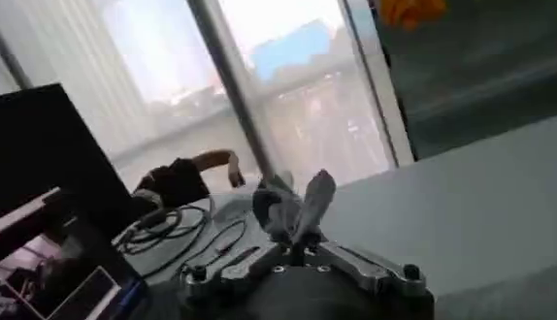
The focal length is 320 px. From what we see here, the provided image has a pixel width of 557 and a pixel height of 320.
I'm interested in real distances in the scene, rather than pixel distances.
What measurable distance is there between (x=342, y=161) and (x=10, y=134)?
1557mm

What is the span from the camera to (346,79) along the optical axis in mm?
1673

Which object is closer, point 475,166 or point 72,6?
point 475,166

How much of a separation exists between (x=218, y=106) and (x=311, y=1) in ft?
2.487

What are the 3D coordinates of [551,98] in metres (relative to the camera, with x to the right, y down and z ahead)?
(1.165, -0.263, 1.365)

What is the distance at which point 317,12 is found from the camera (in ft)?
5.217

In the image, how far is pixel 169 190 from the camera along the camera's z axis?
167.3 centimetres

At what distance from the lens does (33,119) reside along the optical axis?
54.3cm

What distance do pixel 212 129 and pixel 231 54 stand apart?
1.488 ft

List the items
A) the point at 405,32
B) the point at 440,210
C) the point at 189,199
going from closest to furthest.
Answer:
the point at 440,210 < the point at 405,32 < the point at 189,199

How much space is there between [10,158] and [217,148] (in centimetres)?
148.9

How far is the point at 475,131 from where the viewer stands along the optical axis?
1450 mm

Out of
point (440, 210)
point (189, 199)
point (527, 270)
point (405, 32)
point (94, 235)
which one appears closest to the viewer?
point (527, 270)

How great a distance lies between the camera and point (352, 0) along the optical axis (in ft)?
4.274

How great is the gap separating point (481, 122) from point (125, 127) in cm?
196.7

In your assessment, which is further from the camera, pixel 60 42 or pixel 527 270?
pixel 60 42

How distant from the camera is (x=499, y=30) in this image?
133.8 cm

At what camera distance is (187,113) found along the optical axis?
6.304 feet

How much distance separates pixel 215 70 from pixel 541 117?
158.6 cm

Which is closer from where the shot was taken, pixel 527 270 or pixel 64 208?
pixel 527 270

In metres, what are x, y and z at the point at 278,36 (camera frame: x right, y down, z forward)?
(-0.003, -0.647, 1.670)

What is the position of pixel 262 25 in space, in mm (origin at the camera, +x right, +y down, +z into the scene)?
(-84, -702, 1666)

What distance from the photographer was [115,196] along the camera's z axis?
2.147 ft
